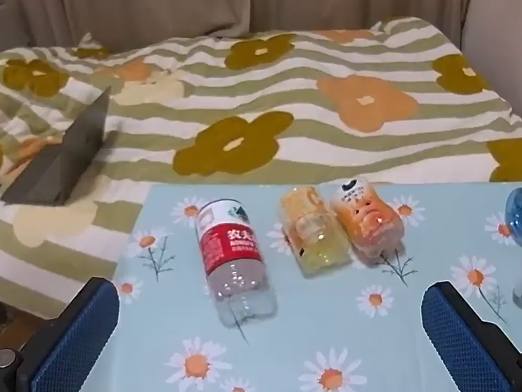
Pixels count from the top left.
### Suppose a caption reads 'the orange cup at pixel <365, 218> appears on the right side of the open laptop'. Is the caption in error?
no

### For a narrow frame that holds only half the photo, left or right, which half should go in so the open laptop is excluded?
right

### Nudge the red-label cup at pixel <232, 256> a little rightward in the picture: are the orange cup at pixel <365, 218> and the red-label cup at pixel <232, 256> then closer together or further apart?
closer together

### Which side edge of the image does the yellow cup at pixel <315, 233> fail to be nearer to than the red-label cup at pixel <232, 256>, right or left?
left

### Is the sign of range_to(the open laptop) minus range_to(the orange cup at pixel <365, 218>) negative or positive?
positive

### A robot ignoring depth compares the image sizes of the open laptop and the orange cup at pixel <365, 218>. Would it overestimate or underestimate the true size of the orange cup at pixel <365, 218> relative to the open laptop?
overestimate

